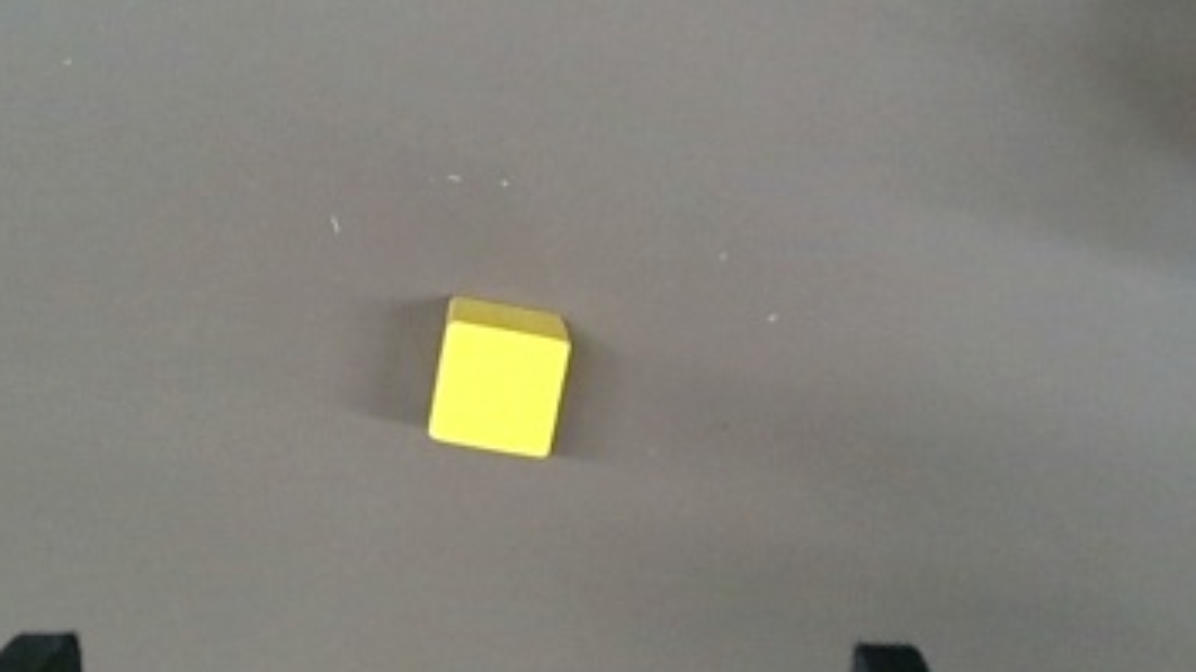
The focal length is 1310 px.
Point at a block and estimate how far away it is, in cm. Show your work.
Position in the image: (505, 376)
Endpoints: (489, 449), (513, 306)
Apparent span = sqrt((513 - 489)**2 + (449 - 306)**2) = 145 px
True span ~ 5.9 cm
Depth = focal length * true span / apparent span = 1310 * 5.9 / 145 = 53.3 cm
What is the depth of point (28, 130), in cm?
54.4
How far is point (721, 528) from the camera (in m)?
0.58
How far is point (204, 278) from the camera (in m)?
0.56
